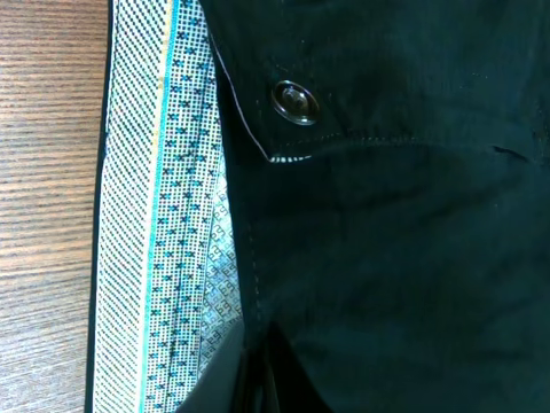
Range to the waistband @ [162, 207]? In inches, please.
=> The distance between the lens and the waistband @ [162, 207] is 5.8 inches.
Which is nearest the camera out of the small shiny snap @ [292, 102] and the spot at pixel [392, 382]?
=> Measured from the camera, the closer of the small shiny snap @ [292, 102] and the spot at pixel [392, 382] is the small shiny snap @ [292, 102].
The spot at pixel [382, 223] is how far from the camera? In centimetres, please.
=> Relative to the camera, the spot at pixel [382, 223] sits at a depth of 19.1 centimetres.
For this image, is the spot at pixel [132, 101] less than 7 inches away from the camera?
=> yes
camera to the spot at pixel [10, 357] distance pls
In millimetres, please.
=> Measured from the camera, the spot at pixel [10, 357] is 140 millimetres away.
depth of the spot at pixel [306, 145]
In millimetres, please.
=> From the lens, the spot at pixel [306, 145] is about 172 millimetres away.
